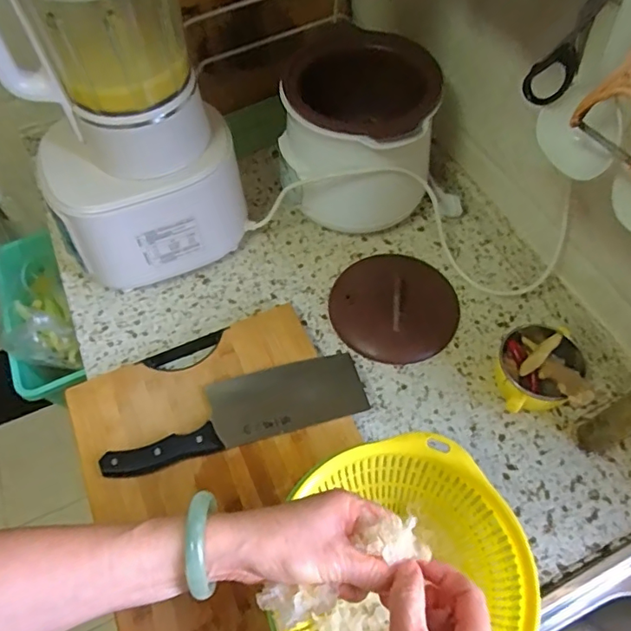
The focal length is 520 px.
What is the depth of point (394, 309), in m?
0.665
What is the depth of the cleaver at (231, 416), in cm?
59.0
